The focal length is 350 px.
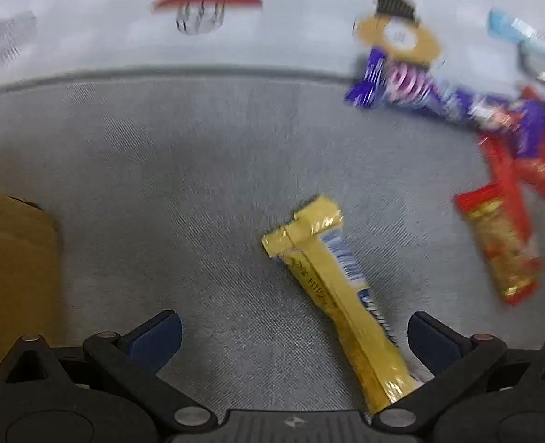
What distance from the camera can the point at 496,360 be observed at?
7.2cm

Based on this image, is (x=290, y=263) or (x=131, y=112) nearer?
(x=290, y=263)

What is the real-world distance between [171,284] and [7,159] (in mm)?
153

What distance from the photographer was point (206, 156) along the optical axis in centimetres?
18.3

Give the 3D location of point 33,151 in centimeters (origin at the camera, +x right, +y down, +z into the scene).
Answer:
(-15.8, -4.6, 18.7)

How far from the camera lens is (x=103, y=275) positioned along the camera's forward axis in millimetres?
169

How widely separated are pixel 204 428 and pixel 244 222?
12.4 centimetres

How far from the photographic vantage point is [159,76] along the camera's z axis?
0.647 feet

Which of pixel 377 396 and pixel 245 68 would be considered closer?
pixel 377 396

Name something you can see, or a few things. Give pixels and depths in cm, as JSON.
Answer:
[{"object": "purple candy wrapper", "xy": [442, 92], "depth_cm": 17.2}, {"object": "red-and-yellow snack pack", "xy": [506, 245], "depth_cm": 16.8}, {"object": "yellow snack bar", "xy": [338, 299], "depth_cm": 14.7}, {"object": "grey bedspread", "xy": [194, 179], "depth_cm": 18.0}]

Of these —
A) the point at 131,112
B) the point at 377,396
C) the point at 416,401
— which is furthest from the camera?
the point at 131,112

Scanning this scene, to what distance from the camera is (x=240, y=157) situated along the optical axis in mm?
183

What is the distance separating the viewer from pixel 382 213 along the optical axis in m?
0.175

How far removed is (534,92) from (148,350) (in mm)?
283

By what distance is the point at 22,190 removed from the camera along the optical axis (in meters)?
0.181

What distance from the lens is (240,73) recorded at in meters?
0.196

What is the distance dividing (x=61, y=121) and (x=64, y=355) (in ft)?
0.550

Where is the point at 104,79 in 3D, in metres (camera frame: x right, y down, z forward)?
(-0.112, -0.094, 0.199)
